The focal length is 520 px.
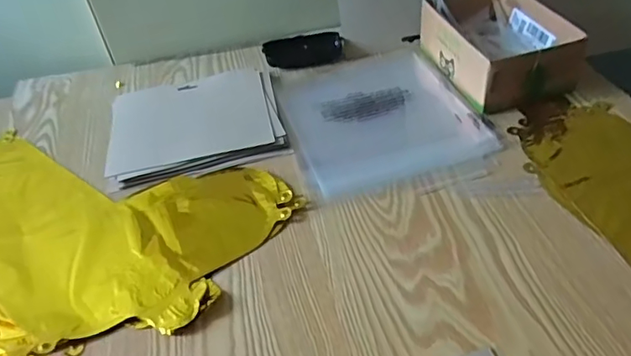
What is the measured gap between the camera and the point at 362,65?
0.74m

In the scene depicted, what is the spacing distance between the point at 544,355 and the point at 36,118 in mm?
674

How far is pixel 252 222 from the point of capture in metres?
0.52

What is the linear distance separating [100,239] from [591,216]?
0.48m

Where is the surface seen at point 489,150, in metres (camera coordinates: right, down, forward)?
(0.188, -0.029, 0.563)

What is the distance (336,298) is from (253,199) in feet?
0.49

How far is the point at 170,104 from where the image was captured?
0.68m

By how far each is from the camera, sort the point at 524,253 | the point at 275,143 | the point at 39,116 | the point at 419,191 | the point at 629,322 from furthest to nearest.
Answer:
the point at 39,116
the point at 275,143
the point at 419,191
the point at 524,253
the point at 629,322

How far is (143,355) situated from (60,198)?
24.4cm

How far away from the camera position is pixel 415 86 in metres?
0.68

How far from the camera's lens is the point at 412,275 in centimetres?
45.3

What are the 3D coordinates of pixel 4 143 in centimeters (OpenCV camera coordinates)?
(-39.9, -4.5, 66.8)

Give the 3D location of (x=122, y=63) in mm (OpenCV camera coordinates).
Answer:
(-298, -177, 804)

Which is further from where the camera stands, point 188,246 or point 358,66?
point 358,66

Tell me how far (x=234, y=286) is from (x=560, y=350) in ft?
0.88

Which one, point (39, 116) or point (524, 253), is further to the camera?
point (39, 116)

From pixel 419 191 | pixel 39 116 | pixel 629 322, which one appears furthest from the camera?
pixel 39 116

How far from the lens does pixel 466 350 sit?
0.40 metres

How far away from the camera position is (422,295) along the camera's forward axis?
43.8 cm

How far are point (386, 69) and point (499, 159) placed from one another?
0.762ft

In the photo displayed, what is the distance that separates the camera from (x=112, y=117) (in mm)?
677

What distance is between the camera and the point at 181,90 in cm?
70.4

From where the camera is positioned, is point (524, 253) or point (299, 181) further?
point (299, 181)
